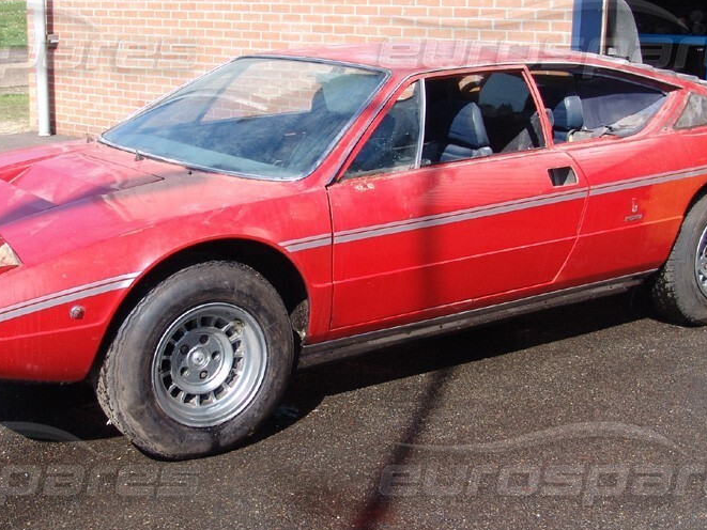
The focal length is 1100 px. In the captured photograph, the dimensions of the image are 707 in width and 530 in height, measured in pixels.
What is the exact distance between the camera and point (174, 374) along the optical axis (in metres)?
4.08

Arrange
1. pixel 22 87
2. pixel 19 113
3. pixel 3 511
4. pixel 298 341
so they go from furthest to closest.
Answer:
pixel 22 87 > pixel 19 113 > pixel 298 341 > pixel 3 511

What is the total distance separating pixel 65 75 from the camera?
1259cm

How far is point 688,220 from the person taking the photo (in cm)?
565

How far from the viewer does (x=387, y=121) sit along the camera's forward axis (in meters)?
4.68

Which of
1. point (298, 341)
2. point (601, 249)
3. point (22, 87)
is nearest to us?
point (298, 341)

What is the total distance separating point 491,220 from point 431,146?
475 millimetres

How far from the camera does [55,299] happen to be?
3.75m

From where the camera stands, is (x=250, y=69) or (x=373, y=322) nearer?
(x=373, y=322)

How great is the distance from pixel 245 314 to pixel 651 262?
2392 mm

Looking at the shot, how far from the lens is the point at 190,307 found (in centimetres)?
400

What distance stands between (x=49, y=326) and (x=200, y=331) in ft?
1.94

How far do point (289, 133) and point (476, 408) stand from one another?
4.72 feet

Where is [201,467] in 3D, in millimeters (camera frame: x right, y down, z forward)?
(-574, 766, 4129)

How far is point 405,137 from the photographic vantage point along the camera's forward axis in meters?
4.71

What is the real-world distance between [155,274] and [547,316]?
2.80 meters

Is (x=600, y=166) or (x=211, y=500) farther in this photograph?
(x=600, y=166)

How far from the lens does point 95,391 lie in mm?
4037

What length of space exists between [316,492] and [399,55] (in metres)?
2.24

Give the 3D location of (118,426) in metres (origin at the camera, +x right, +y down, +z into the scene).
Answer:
(-0.87, 0.60, 4.00)

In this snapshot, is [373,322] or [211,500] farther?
[373,322]

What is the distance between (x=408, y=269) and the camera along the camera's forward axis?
4.59 metres

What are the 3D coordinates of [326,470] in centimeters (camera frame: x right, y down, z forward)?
(-10, 77, 413)
